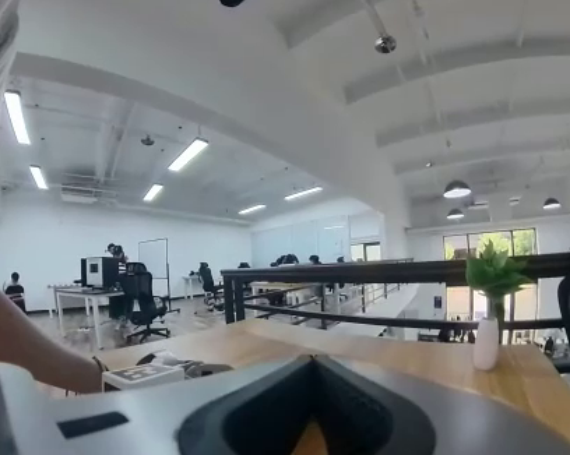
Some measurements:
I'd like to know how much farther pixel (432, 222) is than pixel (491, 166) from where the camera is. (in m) 1.67 m
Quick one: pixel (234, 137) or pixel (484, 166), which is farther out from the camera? Pixel (484, 166)
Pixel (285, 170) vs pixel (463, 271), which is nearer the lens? Pixel (463, 271)
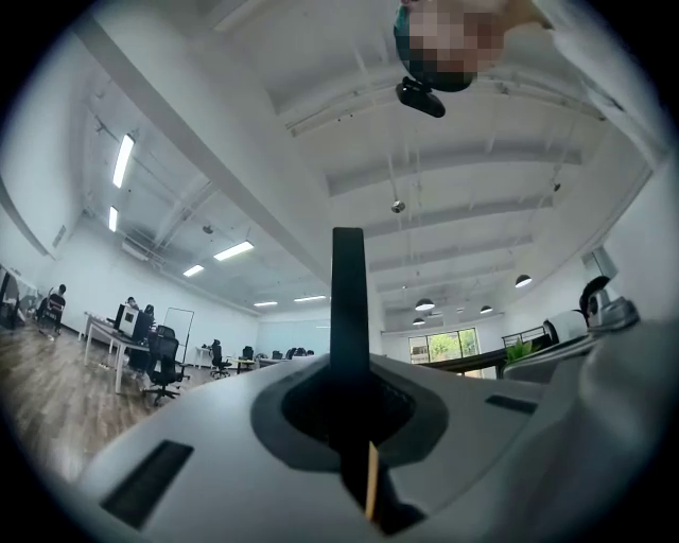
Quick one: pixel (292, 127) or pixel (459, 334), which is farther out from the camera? Pixel (459, 334)
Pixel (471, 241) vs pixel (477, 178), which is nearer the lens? Pixel (477, 178)
